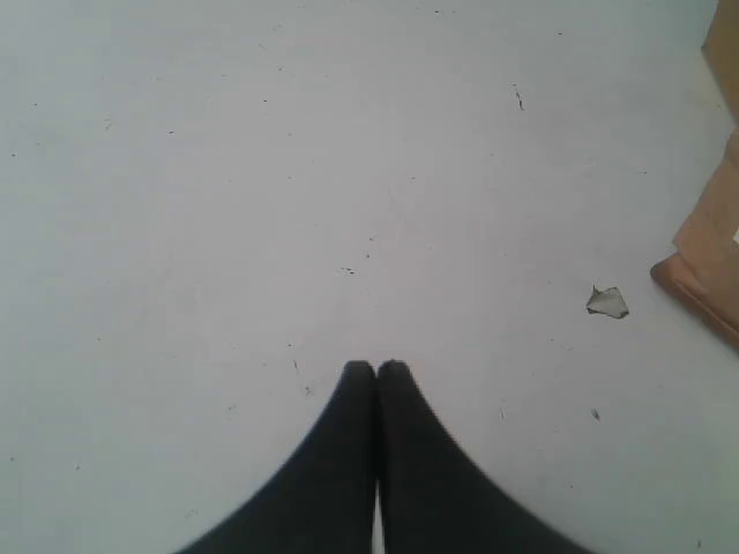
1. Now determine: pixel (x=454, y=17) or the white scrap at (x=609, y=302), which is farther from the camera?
That's pixel (x=454, y=17).
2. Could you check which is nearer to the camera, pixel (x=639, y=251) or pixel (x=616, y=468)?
pixel (x=616, y=468)
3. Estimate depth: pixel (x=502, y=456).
Somewhere near 25.0 cm.
